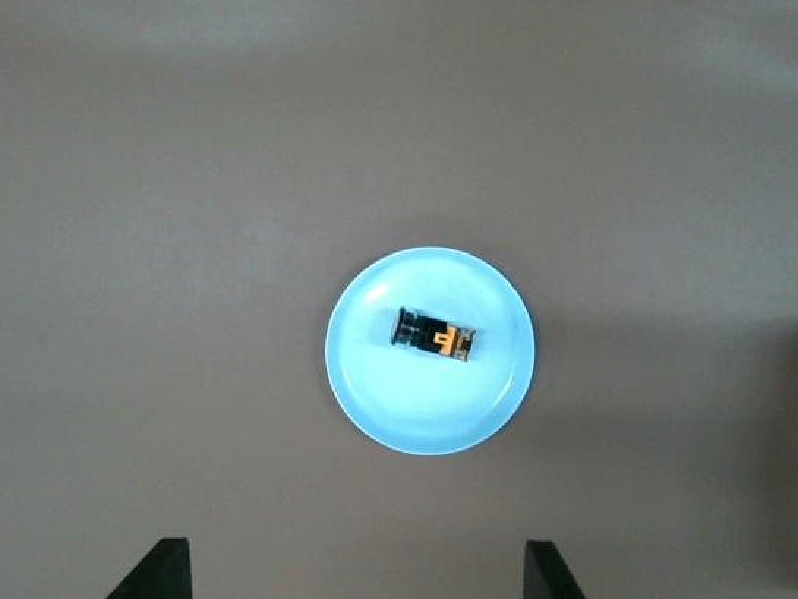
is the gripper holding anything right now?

no, nothing

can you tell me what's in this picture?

a small black and orange part sits on a round light blue plate on a plain grey-brown surface, with two dark gripper fingers at the bottom edge.

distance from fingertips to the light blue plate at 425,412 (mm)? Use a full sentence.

The straight-line distance between the gripper tips and the light blue plate at 425,412 is 365 mm.

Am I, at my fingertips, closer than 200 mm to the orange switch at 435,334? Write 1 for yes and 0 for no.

0

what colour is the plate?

the plate is light blue.

